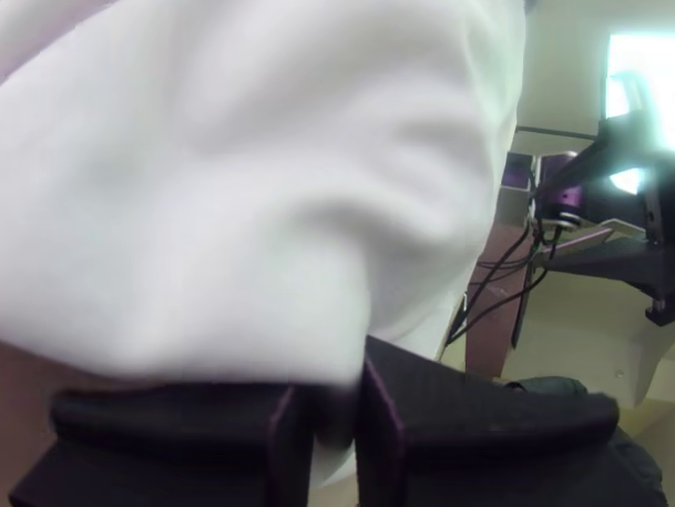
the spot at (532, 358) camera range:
2.58 m.
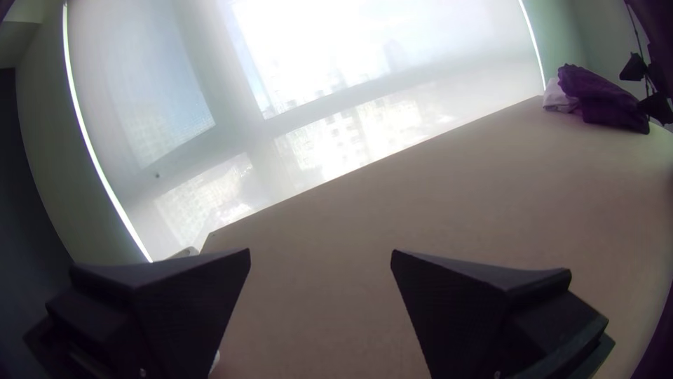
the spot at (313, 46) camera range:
0.58 m.
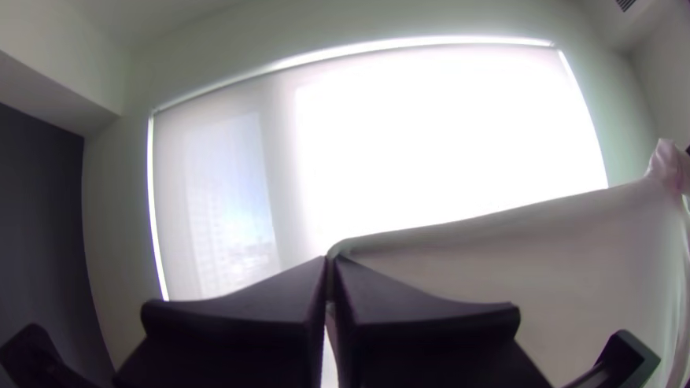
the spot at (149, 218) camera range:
0.92 m.
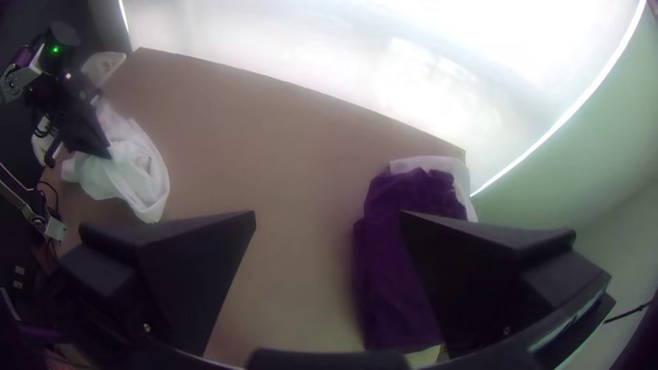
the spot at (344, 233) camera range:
0.42 m.
